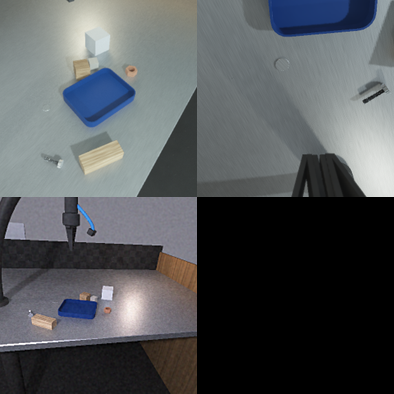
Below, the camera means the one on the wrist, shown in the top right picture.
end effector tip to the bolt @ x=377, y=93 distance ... 13.1 in.
